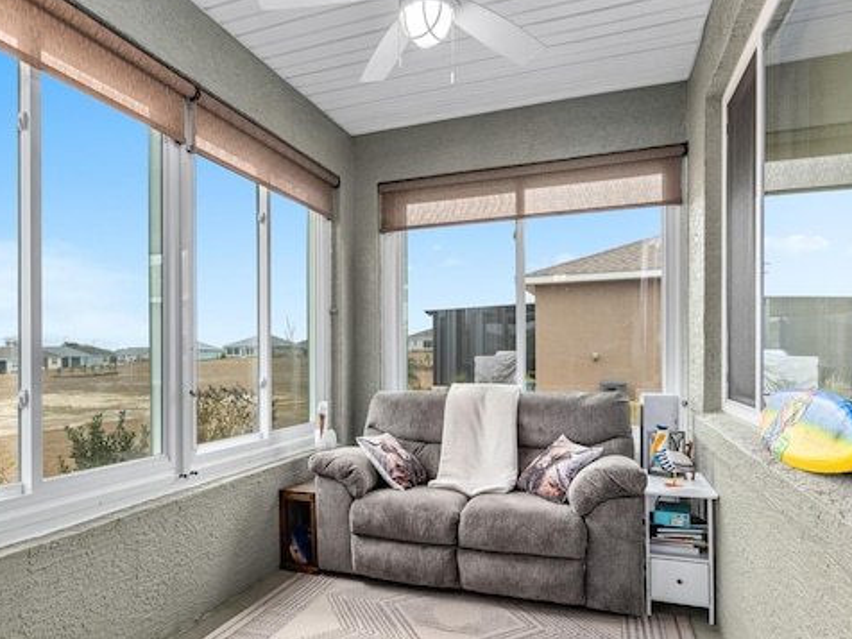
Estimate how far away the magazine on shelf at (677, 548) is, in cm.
267.2
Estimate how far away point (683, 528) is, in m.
2.705
